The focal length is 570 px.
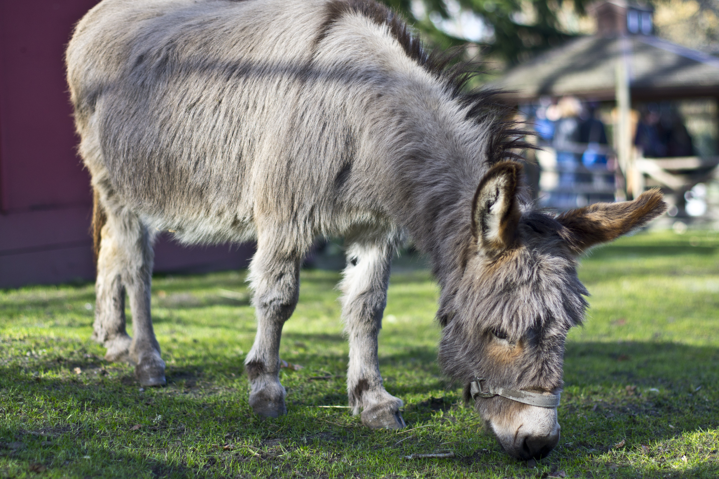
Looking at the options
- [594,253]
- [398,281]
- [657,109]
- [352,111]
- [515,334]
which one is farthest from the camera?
[657,109]

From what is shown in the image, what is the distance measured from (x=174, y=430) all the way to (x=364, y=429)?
99 centimetres

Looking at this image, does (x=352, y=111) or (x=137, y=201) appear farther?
(x=137, y=201)

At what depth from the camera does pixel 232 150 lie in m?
3.23

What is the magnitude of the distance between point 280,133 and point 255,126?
23 centimetres

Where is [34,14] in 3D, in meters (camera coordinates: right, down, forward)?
(-3.60, -2.49, 6.28)

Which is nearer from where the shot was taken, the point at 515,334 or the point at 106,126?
the point at 515,334

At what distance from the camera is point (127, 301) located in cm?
588

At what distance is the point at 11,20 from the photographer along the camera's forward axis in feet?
19.8

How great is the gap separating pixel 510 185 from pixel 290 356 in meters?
2.69

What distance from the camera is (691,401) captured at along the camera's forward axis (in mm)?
3547

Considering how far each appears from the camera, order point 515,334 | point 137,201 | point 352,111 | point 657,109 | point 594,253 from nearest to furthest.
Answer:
1. point 515,334
2. point 352,111
3. point 137,201
4. point 594,253
5. point 657,109

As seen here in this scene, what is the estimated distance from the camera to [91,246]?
22.8ft

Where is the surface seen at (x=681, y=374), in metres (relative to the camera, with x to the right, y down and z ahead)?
(2.32, 0.97, 4.07)

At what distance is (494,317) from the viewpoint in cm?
246

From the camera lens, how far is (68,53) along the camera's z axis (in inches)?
165

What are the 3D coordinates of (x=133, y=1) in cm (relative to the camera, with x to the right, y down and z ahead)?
(-168, -176, 420)

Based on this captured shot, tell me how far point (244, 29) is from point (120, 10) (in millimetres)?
1303

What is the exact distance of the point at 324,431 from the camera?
9.93 feet

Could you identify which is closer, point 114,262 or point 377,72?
point 377,72

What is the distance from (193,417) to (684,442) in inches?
101

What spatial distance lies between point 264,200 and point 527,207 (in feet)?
4.45

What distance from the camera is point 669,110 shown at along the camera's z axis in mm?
18734
